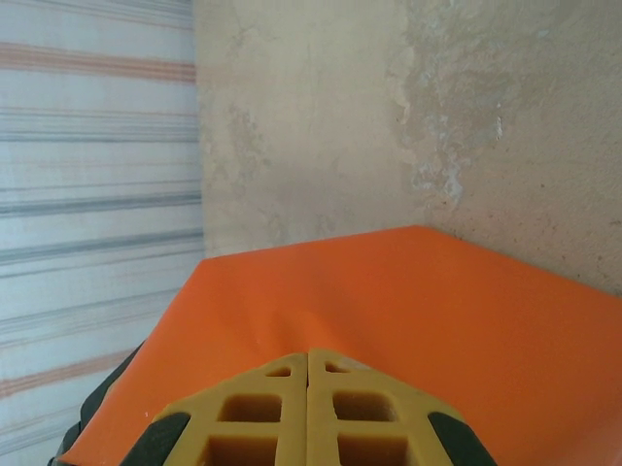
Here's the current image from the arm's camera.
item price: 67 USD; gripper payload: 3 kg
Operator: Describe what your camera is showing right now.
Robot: Yellow-orange gripper fingers are over a smooth, bright orange object, with a worn beige surface beyond it and striped fabric on the left.
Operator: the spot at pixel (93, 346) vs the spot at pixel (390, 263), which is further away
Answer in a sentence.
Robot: The spot at pixel (93, 346) is more distant.
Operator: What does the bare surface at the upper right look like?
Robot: Worn, patchy beige surface
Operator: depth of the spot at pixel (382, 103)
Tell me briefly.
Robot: 279 mm or so.
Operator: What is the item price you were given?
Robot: 67 USD
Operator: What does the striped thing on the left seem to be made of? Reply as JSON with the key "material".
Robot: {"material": "fabric"}
